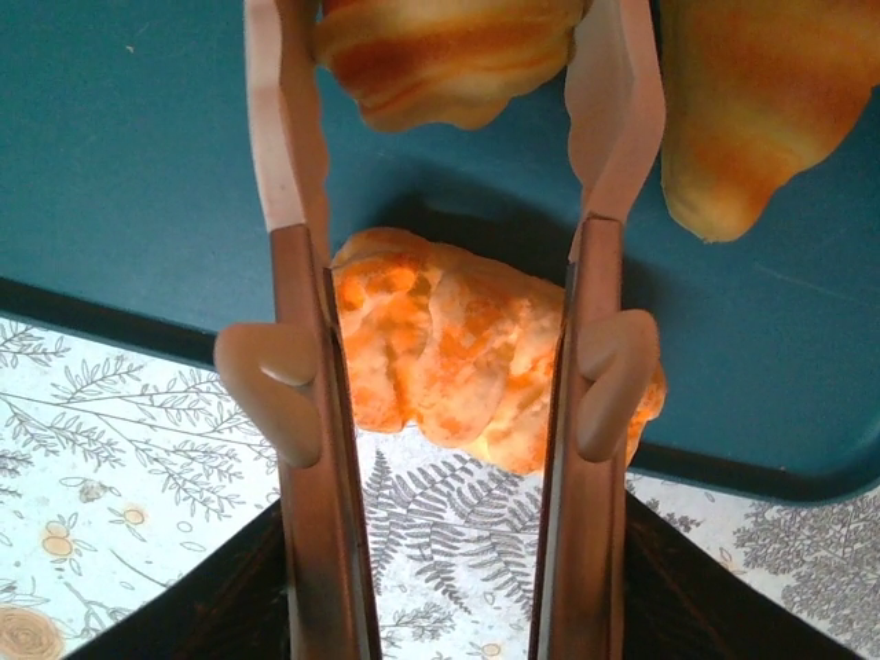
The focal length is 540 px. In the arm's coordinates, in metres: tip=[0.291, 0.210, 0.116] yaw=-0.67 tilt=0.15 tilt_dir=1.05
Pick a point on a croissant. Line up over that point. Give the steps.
Croissant: pixel (450, 333)
Going straight down, the gripper lands at: (455, 387)
Offset right in the picture ≈ -0.001 m
Offset up in the picture ≈ 0.016 m
Picture right, in the arm's axes = (cos(yaw), sin(yaw)) = (cos(-0.67), sin(-0.67)) = (0.784, -0.621)
Picture up, in the arm's axes = (-sin(yaw), cos(yaw)) = (0.621, 0.784)
Move = offset right · picture right + offset up · picture up = -0.001 · (0.784, -0.621) + 0.016 · (0.621, 0.784) = (0.009, 0.013) m
Goal = tip + move = (0.291, 0.210) + (0.009, 0.013) = (0.300, 0.223) m
Distance to move = √(0.009² + 0.013²) = 0.016 m
Lined up before the move (within 0.02 m)? 0.016 < 0.02, so yes
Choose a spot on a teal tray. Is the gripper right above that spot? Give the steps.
Teal tray: pixel (132, 239)
Going straight down, the gripper lands at: (455, 387)
Offset right in the picture ≈ -0.111 m
Offset up in the picture ≈ 0.035 m
Picture right, in the arm's axes = (cos(yaw), sin(yaw)) = (cos(-0.67), sin(-0.67)) = (0.784, -0.621)
Picture up, in the arm's axes = (-sin(yaw), cos(yaw)) = (0.621, 0.784)
Move = offset right · picture right + offset up · picture up = -0.111 · (0.784, -0.621) + 0.035 · (0.621, 0.784) = (-0.065, 0.096) m
Goal = tip + move = (0.291, 0.210) + (-0.065, 0.096) = (0.226, 0.306) m
Distance to move = √((-0.065)² + 0.096²) = 0.116 m
Lined up (within 0.02 m)? 0.116 ≥ 0.02, so no
